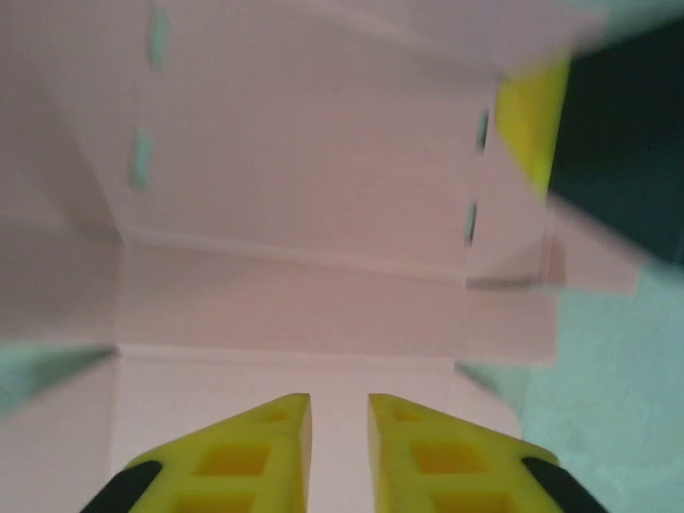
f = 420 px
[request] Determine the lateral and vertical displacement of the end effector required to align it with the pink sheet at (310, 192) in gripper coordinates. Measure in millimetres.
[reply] left 11 millimetres, up 20 millimetres
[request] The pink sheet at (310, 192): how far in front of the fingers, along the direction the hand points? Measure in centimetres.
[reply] 10.0 centimetres
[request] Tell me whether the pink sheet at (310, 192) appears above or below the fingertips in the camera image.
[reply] above
